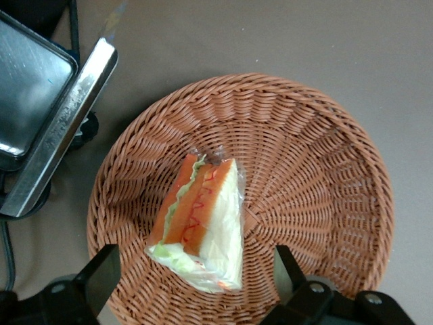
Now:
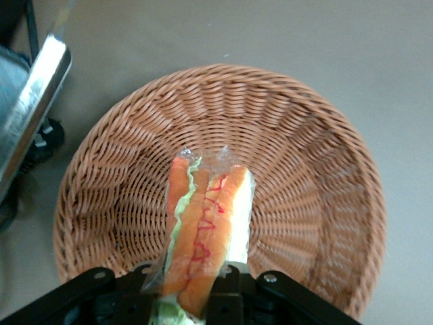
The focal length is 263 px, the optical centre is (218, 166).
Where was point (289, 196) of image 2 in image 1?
[304, 201]
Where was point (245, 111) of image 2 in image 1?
[270, 117]
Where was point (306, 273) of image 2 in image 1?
[312, 272]
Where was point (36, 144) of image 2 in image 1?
[74, 134]
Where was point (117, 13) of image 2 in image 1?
[155, 11]
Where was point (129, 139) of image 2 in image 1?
[161, 136]
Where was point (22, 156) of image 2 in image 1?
[66, 147]
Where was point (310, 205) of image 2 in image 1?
[322, 210]
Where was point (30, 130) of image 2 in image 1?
[76, 124]
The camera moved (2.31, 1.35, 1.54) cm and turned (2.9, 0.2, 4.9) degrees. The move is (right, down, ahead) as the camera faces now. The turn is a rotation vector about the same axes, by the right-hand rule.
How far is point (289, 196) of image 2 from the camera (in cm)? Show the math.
In image 1: (304, 201)
Lens distortion: small
Without the rotation = (304, 201) rotated by (-2.9, -0.2, -4.9) degrees = (307, 207)
Disparity in x = 307 - 289 = 18 px
Pixels from centre = 307 - 218 = 89 px
Depth = (focal length * move right - pixels from centre * move ahead) / disparity = (263 * 2.31 - 89 * 1.54) / 18 = (607.53 - 137.06) / 18 = 470.47 / 18 = 26.1 cm
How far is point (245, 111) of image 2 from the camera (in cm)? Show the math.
In image 1: (270, 117)
Lens distortion: small
Without the rotation = (270, 117) rotated by (-2.9, -0.2, -4.9) degrees = (265, 126)
Disparity in x = 265 - 245 = 20 px
Pixels from centre = 265 - 218 = 47 px
Depth = (focal length * move right - pixels from centre * move ahead) / disparity = (263 * 2.31 - 47 * 1.54) / 20 = (607.53 - 72.38) / 20 = 535.15 / 20 = 26.8 cm
